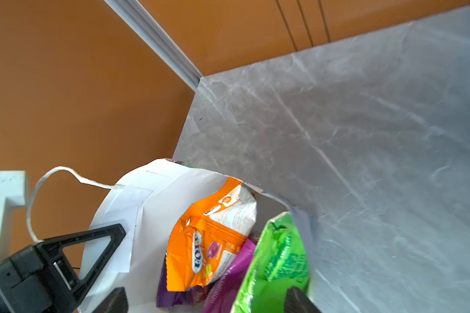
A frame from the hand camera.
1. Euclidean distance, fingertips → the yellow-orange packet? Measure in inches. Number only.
6.1
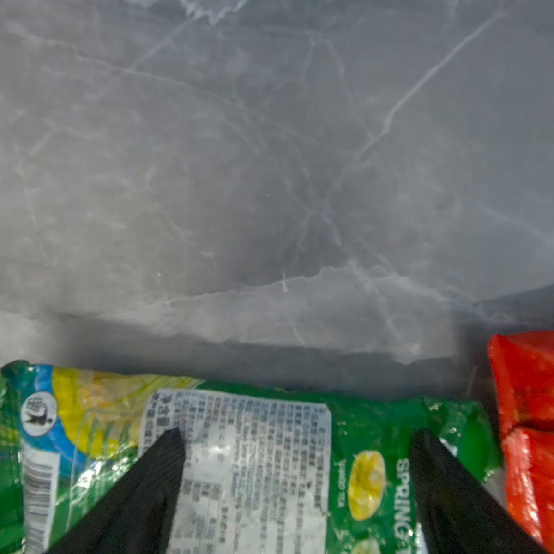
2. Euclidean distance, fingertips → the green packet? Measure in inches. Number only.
0.2
